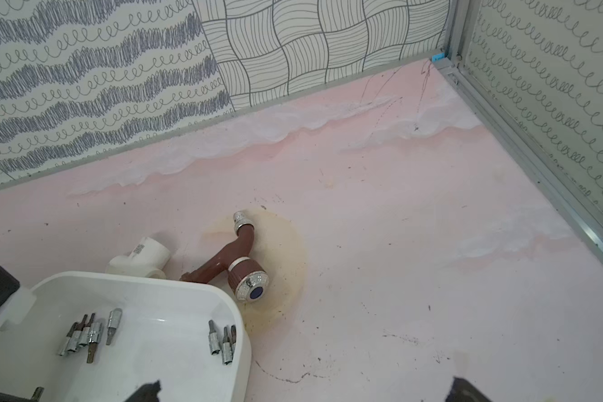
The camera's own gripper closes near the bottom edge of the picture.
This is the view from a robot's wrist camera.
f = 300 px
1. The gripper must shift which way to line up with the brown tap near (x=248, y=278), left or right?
Left
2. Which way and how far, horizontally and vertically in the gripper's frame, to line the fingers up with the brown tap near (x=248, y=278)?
Left by 5.4 centimetres, then down by 9.3 centimetres
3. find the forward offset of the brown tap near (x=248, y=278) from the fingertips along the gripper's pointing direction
18.5 centimetres
